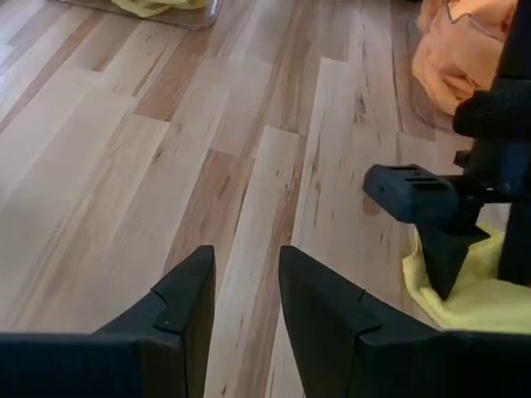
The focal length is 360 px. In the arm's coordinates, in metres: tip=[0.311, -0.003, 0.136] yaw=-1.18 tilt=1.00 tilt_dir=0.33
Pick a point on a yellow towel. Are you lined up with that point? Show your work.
Yellow towel: at (489, 304)
Where the gripper would land if lowered vertically: (212, 372)
Offset right in the image ≈ 0.186 m
Offset up in the image ≈ 0.039 m
Image right, in the arm's axes = (cos(yaw), sin(yaw)) = (cos(-1.18), sin(-1.18)) = (0.381, -0.925)
Image up, in the arm's axes = (-sin(yaw), cos(yaw)) = (0.925, 0.381)
Move = offset right × image right + offset up × image up = 0.186 × (0.381, -0.925) + 0.039 × (0.925, 0.381) = (0.107, -0.157) m
Goal = tip + move = (0.311, -0.003) + (0.107, -0.157) = (0.418, -0.160) m
Length of the move = √(0.107² + (-0.157)²) = 0.190 m
Lined up (within 0.02 m)? 0.190 ≥ 0.02, so no
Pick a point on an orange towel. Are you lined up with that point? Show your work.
Orange towel: at (462, 25)
Where the gripper would land if lowered vertically: (212, 372)
Offset right in the image ≈ 0.223 m
Offset up in the image ≈ 0.280 m
Image right, in the arm's axes = (cos(yaw), sin(yaw)) = (cos(-1.18), sin(-1.18)) = (0.381, -0.925)
Image up, in the arm's axes = (-sin(yaw), cos(yaw)) = (0.925, 0.381)
Move = offset right × image right + offset up × image up = 0.223 × (0.381, -0.925) + 0.280 × (0.925, 0.381) = (0.344, -0.100) m
Goal = tip + move = (0.311, -0.003) + (0.344, -0.100) = (0.655, -0.103) m
Length of the move = √(0.344² + (-0.100)²) = 0.358 m
Lined up (within 0.02 m)? 0.358 ≥ 0.02, so no
